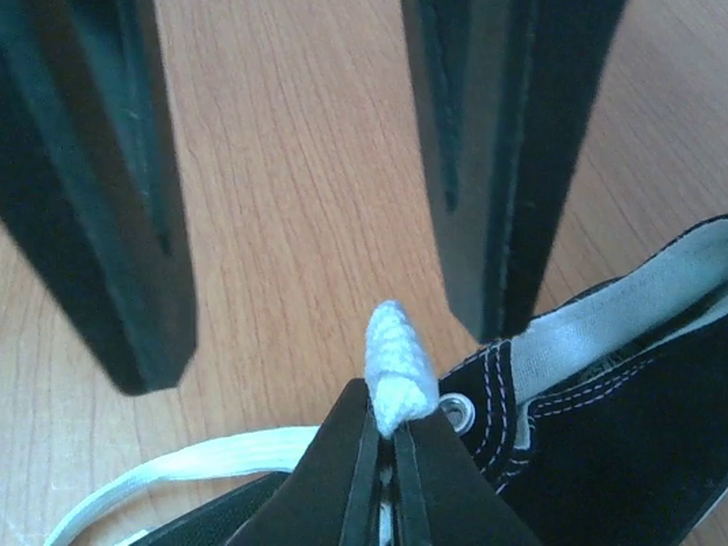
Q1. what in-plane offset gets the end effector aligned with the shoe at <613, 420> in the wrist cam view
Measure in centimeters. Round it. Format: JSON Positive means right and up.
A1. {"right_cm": 6, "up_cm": -3}

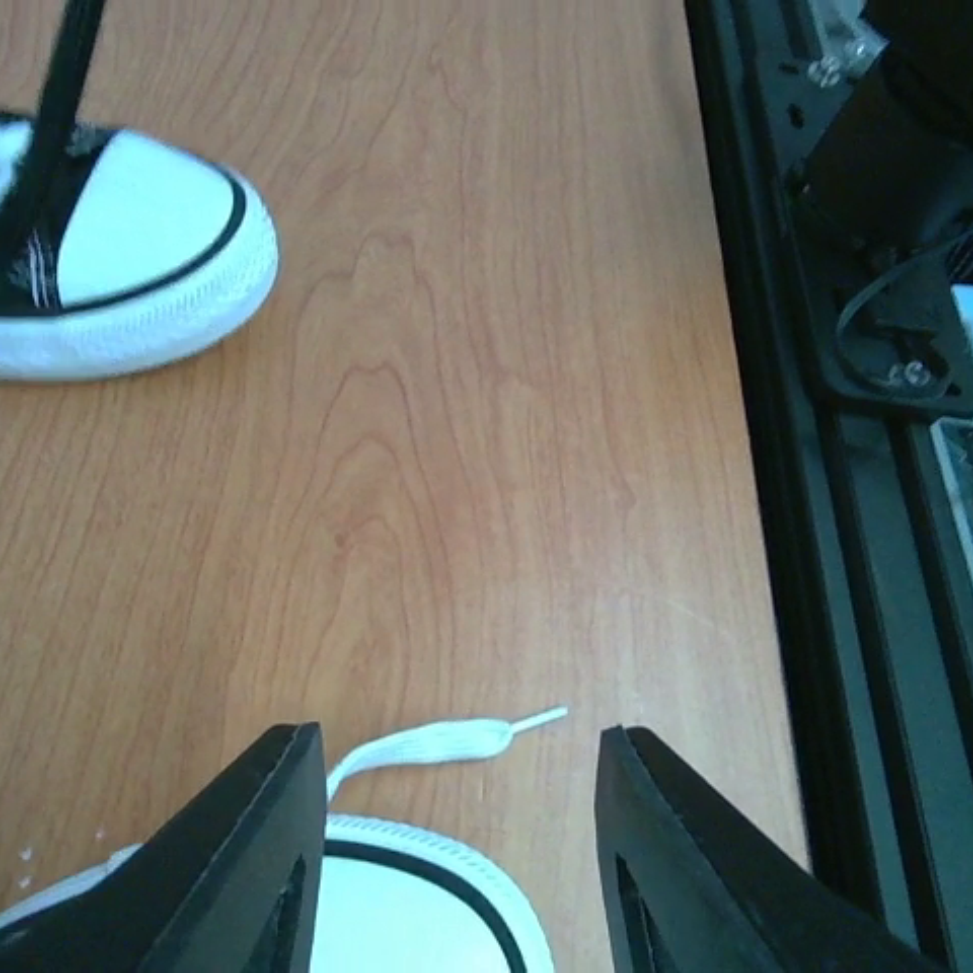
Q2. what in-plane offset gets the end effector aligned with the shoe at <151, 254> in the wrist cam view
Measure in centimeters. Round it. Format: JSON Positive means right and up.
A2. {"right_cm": -9, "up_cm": 4}

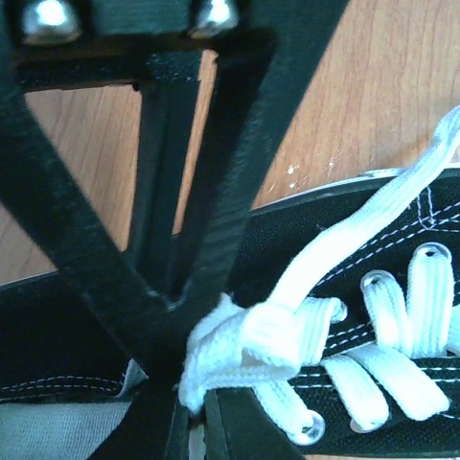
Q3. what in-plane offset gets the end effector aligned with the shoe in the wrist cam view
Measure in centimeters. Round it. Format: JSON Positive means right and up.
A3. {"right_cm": -6, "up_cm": -2}

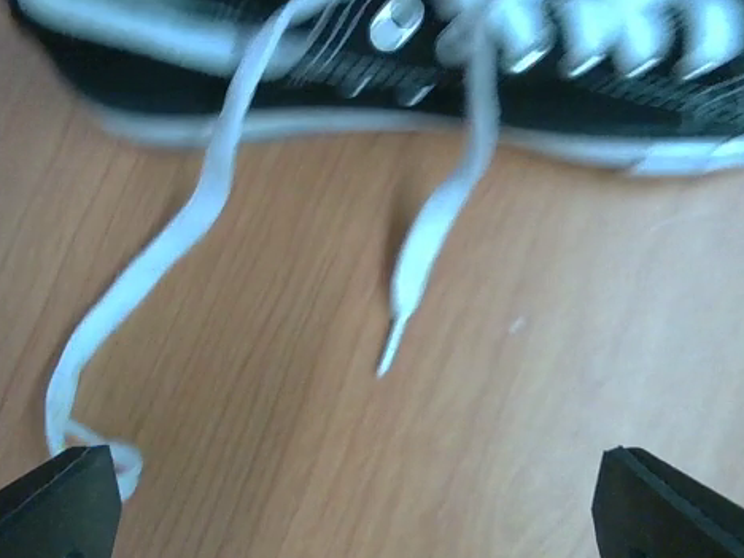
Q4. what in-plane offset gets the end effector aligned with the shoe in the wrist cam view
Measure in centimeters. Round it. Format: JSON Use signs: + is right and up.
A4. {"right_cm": 7, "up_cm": 6}

